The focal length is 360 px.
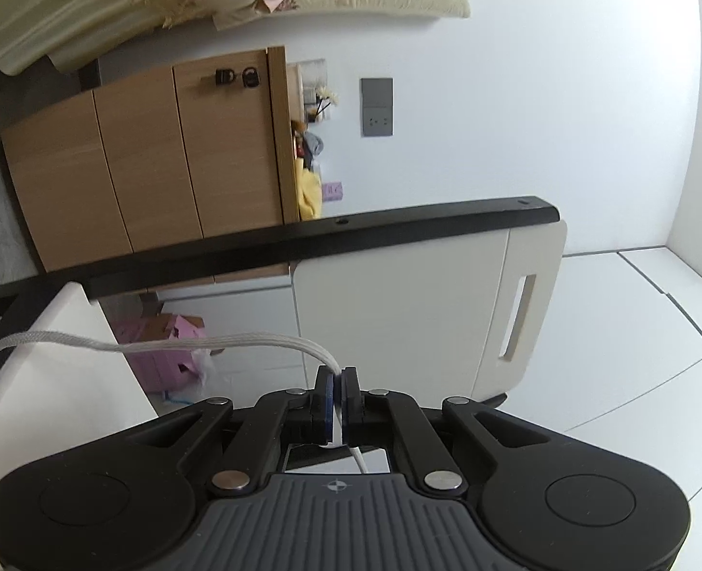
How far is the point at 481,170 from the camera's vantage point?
1.082 m

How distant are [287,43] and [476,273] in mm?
790

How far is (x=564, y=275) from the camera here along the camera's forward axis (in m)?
1.242

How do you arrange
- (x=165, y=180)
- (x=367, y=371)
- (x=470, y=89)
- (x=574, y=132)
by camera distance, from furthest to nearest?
1. (x=574, y=132)
2. (x=470, y=89)
3. (x=165, y=180)
4. (x=367, y=371)

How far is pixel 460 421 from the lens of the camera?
0.082 metres

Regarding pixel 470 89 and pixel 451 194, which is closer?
pixel 470 89

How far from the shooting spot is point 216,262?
0.916ft

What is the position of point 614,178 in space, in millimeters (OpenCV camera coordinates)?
(1120, -454, 1185)

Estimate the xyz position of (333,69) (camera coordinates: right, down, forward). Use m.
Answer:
(-0.041, -0.573, 0.841)

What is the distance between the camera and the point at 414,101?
92.5 centimetres

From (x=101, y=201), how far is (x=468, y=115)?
0.985 meters

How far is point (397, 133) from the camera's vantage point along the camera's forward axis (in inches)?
38.30

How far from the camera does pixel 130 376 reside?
1.021ft

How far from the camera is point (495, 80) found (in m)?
0.915

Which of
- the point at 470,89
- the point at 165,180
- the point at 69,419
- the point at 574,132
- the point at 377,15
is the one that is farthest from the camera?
the point at 574,132

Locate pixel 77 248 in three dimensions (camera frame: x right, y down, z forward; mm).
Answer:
(-523, -73, 546)

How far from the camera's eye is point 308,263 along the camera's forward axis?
31.6 cm

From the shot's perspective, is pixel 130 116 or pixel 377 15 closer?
pixel 130 116

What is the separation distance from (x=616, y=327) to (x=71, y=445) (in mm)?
1380

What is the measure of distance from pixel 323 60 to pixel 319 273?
27.38 inches

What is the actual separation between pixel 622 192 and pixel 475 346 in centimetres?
140.5

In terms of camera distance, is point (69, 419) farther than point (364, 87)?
No

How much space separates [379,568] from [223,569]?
0.073ft
